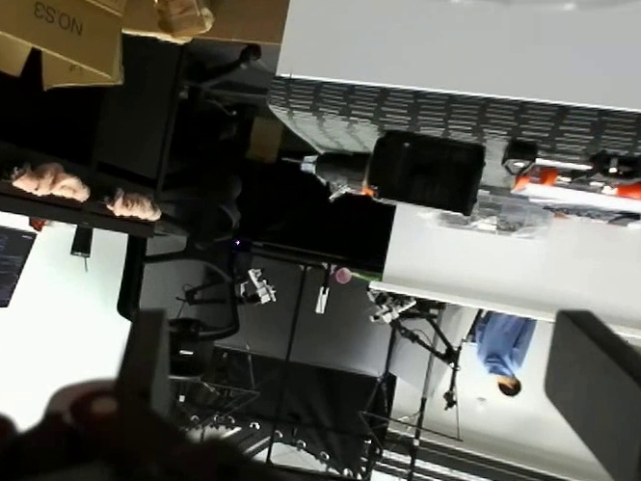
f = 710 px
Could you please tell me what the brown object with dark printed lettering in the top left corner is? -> A cardboard box
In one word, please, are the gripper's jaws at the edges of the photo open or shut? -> Open
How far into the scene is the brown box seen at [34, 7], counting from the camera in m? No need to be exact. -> 0.9
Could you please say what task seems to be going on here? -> No specific task is clear, but a robot gripper is being used in a cluttered workspace.
